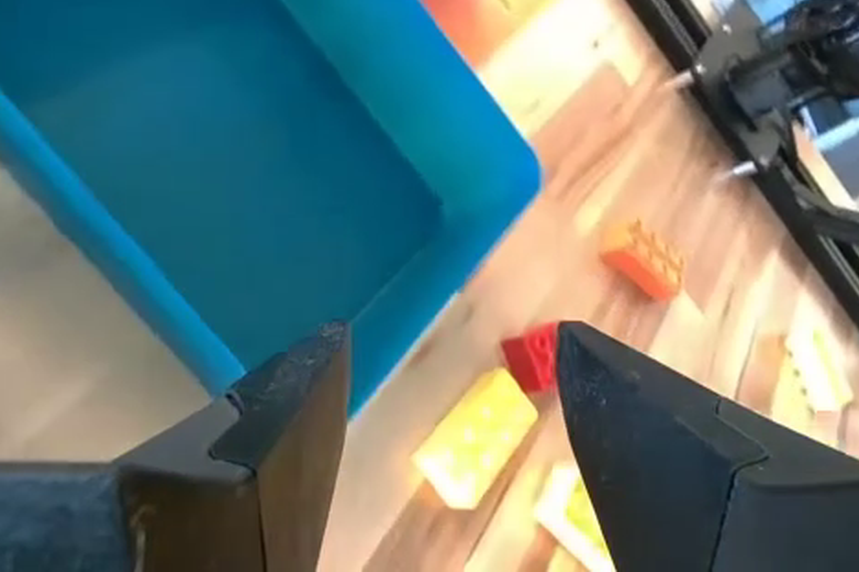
**From the camera's view, which side of the yellow block at [468, 446] should I push, right or left, to slide it toward the red-orange block at [635, 252]?**
left

**If this photo were mirrored horizontally, which would appear on the left, the yellow block at [468, 446] or the red-orange block at [635, 252]?**
the red-orange block

